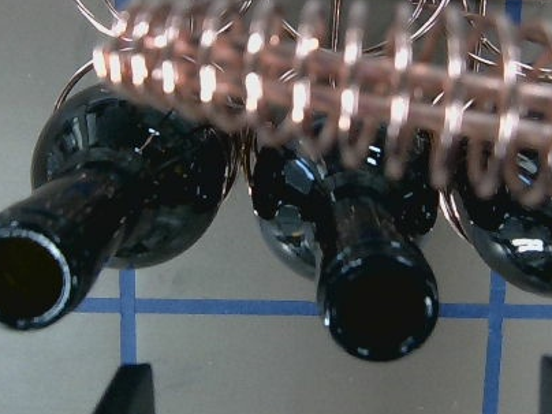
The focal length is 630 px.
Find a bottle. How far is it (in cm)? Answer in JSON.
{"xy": [133, 179], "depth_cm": 18.6}
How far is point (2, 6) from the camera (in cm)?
38.0
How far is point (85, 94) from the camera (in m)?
0.225
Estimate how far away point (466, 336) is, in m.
0.409
